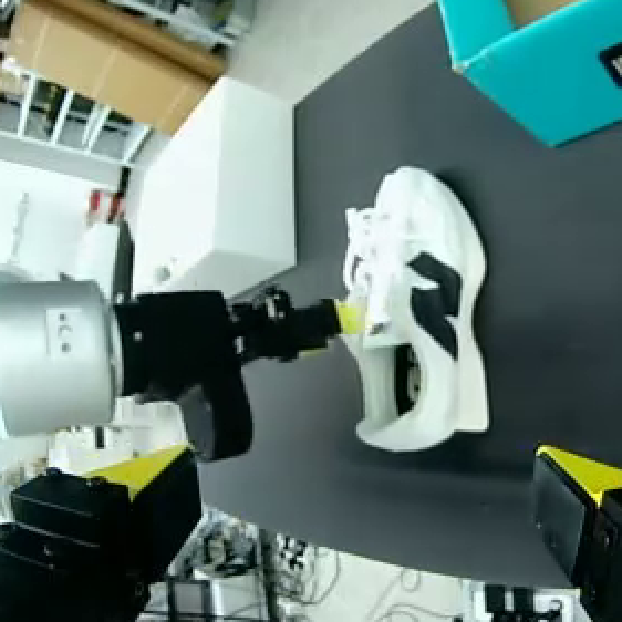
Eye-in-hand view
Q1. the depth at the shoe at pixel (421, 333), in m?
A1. Around 0.405 metres

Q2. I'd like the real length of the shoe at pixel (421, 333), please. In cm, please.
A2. Around 28.1 centimetres

